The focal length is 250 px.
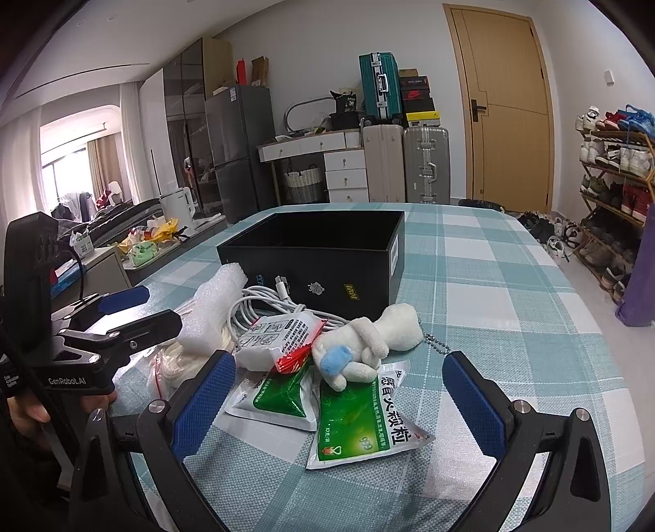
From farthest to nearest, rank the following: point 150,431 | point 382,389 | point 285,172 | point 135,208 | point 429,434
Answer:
point 285,172, point 135,208, point 382,389, point 429,434, point 150,431

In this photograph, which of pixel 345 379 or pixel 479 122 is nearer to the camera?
pixel 345 379

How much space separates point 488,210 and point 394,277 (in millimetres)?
458

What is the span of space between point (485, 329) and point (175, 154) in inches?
134.83

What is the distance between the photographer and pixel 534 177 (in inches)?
65.79

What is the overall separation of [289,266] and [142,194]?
384.2 cm

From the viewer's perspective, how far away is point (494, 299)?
0.757 feet

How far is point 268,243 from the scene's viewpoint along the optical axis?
1.038ft

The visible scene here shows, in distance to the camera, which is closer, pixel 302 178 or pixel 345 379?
pixel 345 379

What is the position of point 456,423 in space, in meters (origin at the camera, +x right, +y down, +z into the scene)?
(0.073, 0.088, 0.129)

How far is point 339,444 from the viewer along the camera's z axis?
119 mm

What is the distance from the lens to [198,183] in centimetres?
252.8

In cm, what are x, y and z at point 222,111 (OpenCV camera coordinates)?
(-114.1, -166.3, 181.3)

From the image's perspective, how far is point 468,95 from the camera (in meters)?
1.52

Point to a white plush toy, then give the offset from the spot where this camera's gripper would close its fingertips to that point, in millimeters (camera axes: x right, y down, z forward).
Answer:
(368, 343), offset (17, 2, 28)

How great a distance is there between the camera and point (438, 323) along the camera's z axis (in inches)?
8.43

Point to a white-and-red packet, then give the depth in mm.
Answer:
[282, 335], 157 mm

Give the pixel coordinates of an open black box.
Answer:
(327, 249)

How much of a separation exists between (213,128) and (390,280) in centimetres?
269.4

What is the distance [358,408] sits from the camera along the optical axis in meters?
0.14

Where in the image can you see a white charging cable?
[262, 303]
